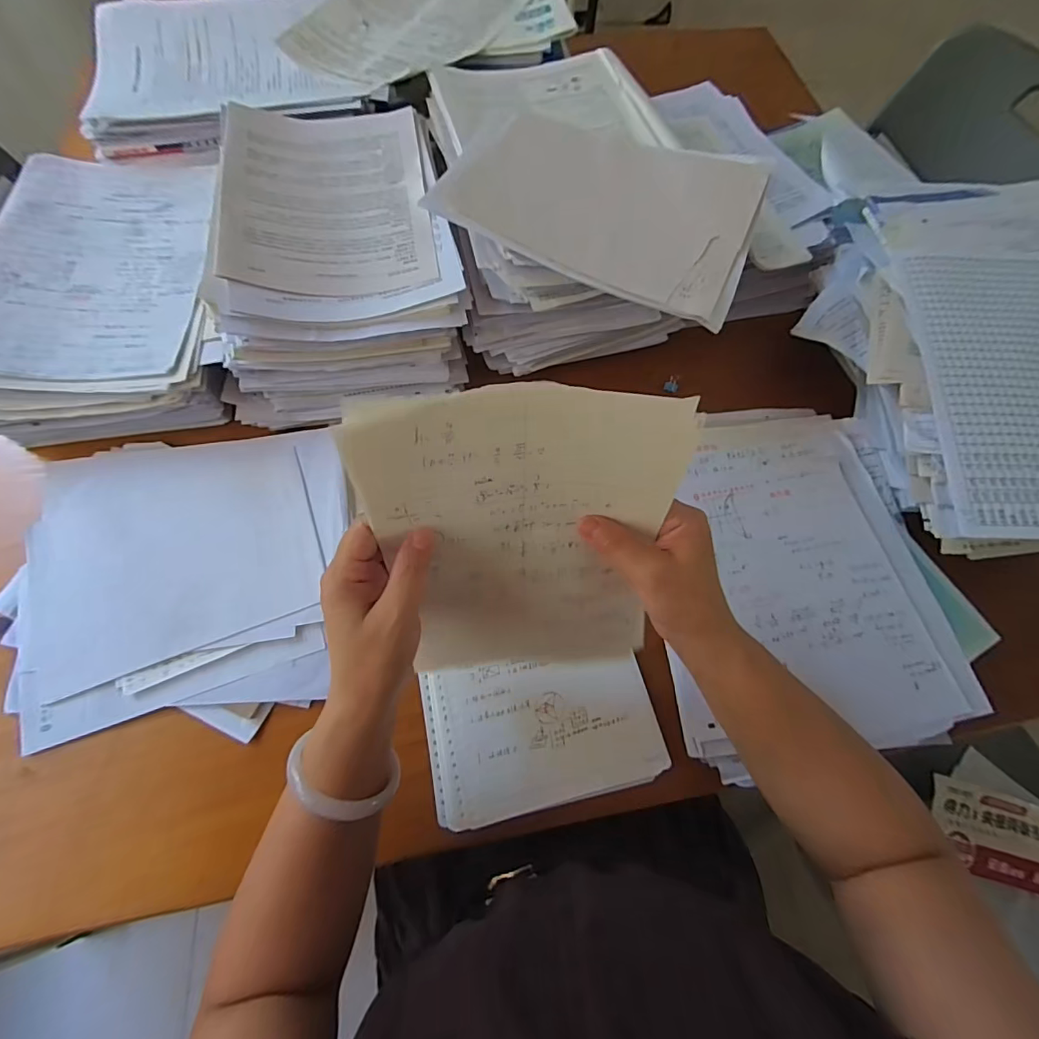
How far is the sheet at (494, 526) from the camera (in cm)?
34.4
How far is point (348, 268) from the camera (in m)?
0.469
